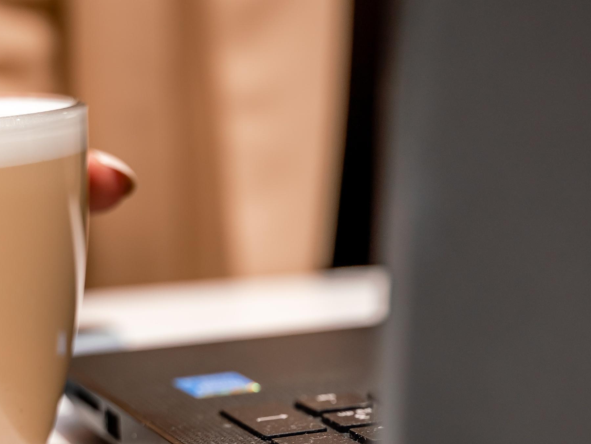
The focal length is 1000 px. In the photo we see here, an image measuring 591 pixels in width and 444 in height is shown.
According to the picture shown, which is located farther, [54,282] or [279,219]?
[279,219]

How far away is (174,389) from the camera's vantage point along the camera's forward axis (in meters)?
0.37

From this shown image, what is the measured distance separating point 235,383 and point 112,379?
0.05m

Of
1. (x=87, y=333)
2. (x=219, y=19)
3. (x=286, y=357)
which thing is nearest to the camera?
(x=286, y=357)

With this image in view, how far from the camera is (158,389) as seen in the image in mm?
367

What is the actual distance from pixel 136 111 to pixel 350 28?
0.70 meters

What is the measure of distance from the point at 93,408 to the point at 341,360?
104mm

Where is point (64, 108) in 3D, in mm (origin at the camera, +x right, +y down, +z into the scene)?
(-76, -37, 325)

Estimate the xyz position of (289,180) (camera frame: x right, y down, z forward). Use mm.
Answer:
(-6, -41, 1008)

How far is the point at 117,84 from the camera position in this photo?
3.19ft

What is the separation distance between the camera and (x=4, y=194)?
298 mm

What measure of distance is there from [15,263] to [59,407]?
9 cm

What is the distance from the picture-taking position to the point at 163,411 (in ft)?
1.10

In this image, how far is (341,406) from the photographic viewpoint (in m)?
0.32

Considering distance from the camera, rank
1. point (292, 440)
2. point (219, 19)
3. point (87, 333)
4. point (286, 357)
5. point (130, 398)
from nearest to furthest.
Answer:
point (292, 440) → point (130, 398) → point (286, 357) → point (87, 333) → point (219, 19)

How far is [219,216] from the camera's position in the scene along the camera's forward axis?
3.22ft

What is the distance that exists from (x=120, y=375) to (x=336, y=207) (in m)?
1.19

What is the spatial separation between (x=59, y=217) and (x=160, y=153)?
27.0 inches

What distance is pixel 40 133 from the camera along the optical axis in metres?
0.31

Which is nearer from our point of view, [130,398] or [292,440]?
[292,440]

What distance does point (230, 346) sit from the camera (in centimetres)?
44

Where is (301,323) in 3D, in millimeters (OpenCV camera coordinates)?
(3, 60, 596)

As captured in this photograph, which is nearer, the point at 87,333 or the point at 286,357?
the point at 286,357
